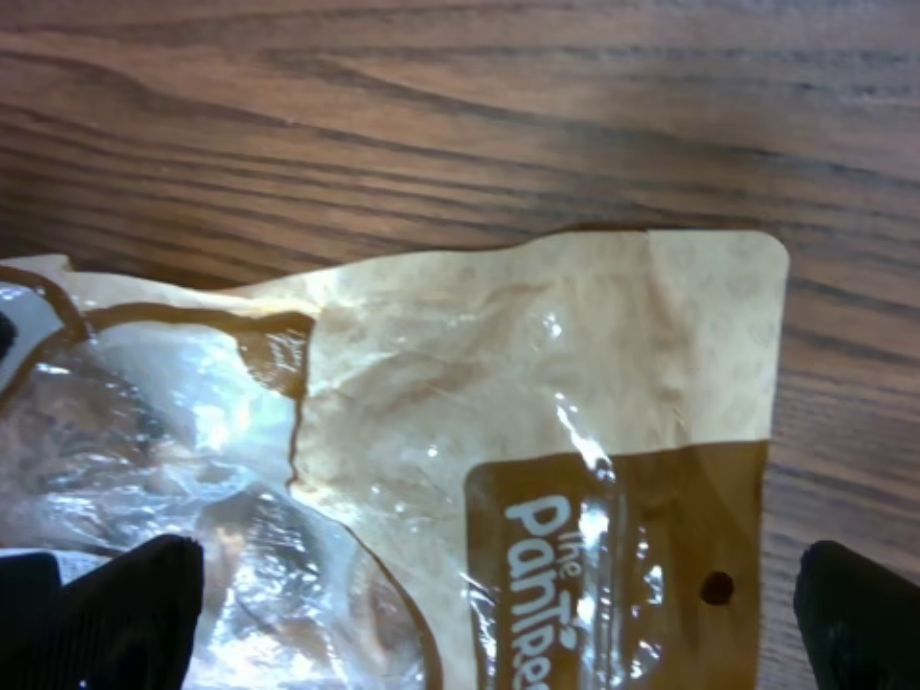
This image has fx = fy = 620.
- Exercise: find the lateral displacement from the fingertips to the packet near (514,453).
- Right by 0.1in
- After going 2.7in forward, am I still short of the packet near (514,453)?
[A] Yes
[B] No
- B
